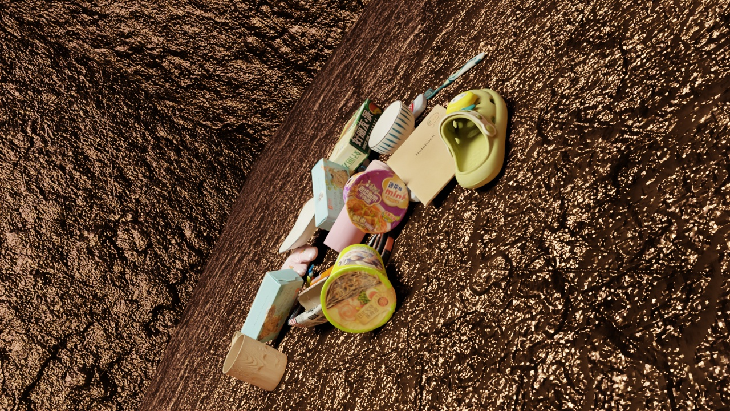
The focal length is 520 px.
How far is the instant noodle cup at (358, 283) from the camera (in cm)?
82.4
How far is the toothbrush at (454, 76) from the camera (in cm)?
105.6
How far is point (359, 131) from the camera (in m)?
1.295
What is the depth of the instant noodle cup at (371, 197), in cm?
93.1
